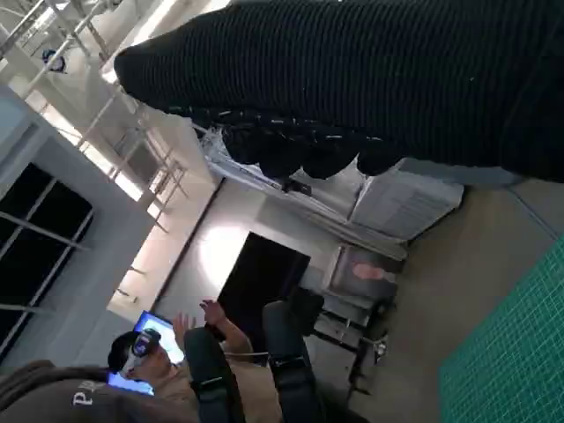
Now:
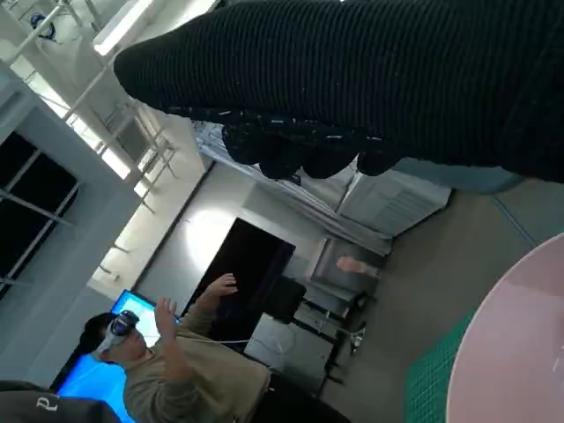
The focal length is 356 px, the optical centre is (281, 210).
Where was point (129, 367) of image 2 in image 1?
[155, 385]
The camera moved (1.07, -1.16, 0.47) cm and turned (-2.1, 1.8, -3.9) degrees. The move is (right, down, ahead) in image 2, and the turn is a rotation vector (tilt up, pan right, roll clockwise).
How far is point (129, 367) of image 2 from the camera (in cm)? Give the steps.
In image 1: (155, 385)
Lens distortion: small
Without the rotation = (155, 385) rotated by (2.1, -1.8, 3.9) degrees = (133, 362)
Shift in y = 362 - 367 = -5 px, too small to triangulate
Depth by eye: about 117.4 cm
